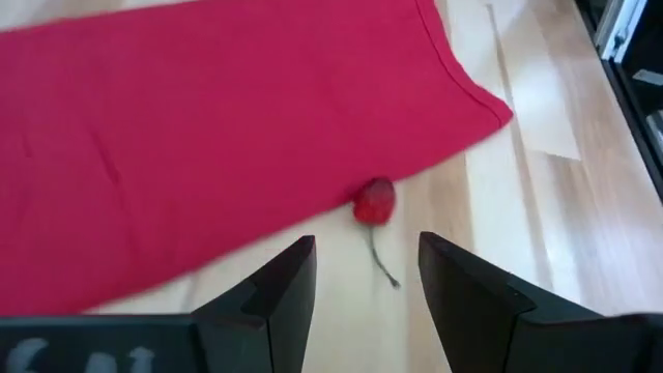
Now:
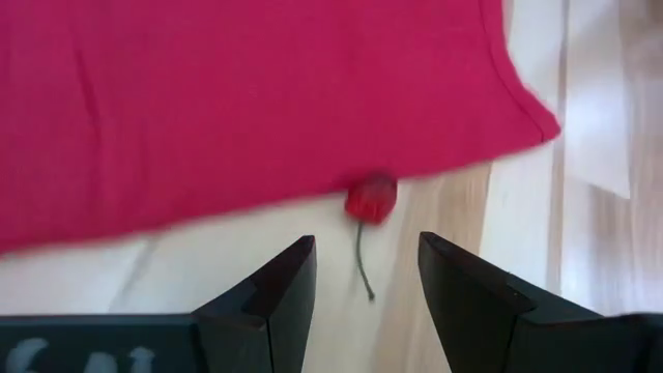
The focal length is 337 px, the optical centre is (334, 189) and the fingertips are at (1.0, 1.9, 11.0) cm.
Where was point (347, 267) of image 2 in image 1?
[366, 265]
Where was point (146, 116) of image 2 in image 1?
[161, 172]
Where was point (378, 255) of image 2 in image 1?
[391, 249]
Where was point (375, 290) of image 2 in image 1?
[397, 279]
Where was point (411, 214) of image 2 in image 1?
[410, 207]
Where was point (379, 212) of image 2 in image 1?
[384, 211]
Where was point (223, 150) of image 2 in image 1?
[235, 188]
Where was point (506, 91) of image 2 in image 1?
[461, 91]
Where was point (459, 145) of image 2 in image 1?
[434, 142]
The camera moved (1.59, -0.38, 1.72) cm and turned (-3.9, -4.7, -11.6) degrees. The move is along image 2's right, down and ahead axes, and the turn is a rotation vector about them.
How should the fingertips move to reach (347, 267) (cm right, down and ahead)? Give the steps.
Match in image 1: (366, 265)
Lens distortion: small
With the camera's turn undone = (366, 265) rotated by (3.9, 4.7, 11.6) degrees = (380, 250)
Shift in x = 380 − 347 = 33 px
Pixels from centre = 380 − 334 = 46 px
Depth = (focal length × move right − pixels from centre × move ahead) ÷ shift = (337 × 1.59 − 46 × 1.72) ÷ 33 = (535.83 − 79.12) ÷ 33 = 456.71 ÷ 33 = 13.8 cm
Right of the camera = (x − centre x) × depth ÷ focal length = (347 − 334) × 13.8 ÷ 337 = 0.5 cm
Down from the camera = (y − centre y) × depth ÷ focal length = (267 − 189) × 13.8 ÷ 337 = 3.2 cm
Offset = (right, down, depth) − fingertips = (0.5, 3.2, 13.8) − (1.0, 1.9, 11.0) = (-0.5, 1.3, 2.8) cm
Between the fingers? no
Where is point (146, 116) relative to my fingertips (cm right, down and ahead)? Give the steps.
Match in image 1: (161, 172)
Lens distortion: small
With the camera's turn undone = (161, 172) rotated by (3.9, 4.7, 11.6) degrees = (202, 119)
Shift in x = 202 − 146 = 56 px
Pixels from centre = 202 − 334 = -132 px
Depth = (focal length × move right − pixels from centre × move ahead) ÷ shift = (337 × 1.59 − (-132) × 1.72) ÷ 56 = (535.83 − (-227.04)) ÷ 56 = 762.87 ÷ 56 = 13.6 cm
Right of the camera = (x − centre x) × depth ÷ focal length = (146 − 334) × 13.6 ÷ 337 = -7.6 cm
Down from the camera = (y − centre y) × depth ÷ focal length = (116 − 189) × 13.6 ÷ 337 = -2.9 cm
Offset = (right, down, depth) − fingertips = (-7.6, -2.9, 13.6) − (1.0, 1.9, 11.0) = (-8.6, -4.8, 2.6) cm
Between the fingers? no
